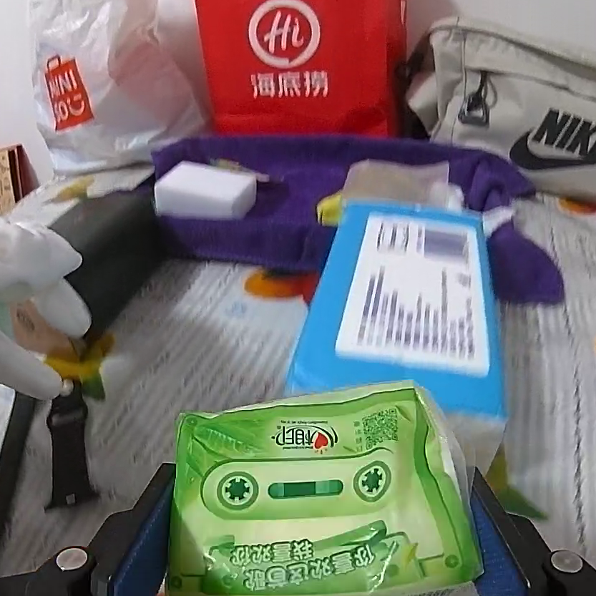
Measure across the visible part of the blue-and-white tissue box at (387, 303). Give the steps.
Physical size ≈ 8.6 cm
Endpoints: (316, 291), (499, 324)
Size in pixels = √((499 − 316)² + (324 − 291)²) = 186 px
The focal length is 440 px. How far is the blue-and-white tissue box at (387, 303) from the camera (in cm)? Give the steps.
Distance = focal length × physical size / size in pixels = 440 × 8.6 / 186 = 20.3 cm
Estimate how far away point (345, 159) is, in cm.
44.1
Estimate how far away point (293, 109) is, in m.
0.46
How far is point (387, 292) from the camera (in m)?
0.20
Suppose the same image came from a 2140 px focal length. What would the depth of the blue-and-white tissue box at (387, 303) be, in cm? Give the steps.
Distance = focal length × physical size / size in pixels = 2140 × 8.6 / 186 = 98.9 cm
